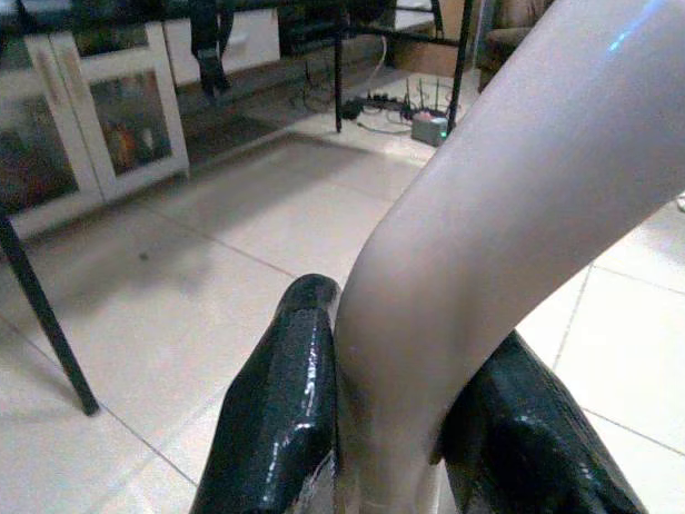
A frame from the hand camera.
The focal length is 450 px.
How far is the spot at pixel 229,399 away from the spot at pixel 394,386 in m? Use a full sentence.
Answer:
A straight line from the spot at pixel 229,399 to the spot at pixel 394,386 would be 0.023m long.
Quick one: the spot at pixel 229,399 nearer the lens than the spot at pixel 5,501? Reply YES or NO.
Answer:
YES.
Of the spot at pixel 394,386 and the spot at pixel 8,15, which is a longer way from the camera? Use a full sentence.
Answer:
Between the spot at pixel 394,386 and the spot at pixel 8,15, the object deeper in the scene is the spot at pixel 8,15.
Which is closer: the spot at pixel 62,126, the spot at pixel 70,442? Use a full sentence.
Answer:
Depth-wise, of the spot at pixel 62,126 and the spot at pixel 70,442, the nearer is the spot at pixel 70,442.
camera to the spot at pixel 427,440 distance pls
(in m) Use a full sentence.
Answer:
The camera is separated from the spot at pixel 427,440 by 0.069m.
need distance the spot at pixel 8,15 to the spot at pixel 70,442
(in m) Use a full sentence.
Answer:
Measured point to point, the spot at pixel 8,15 and the spot at pixel 70,442 are 0.665m apart.
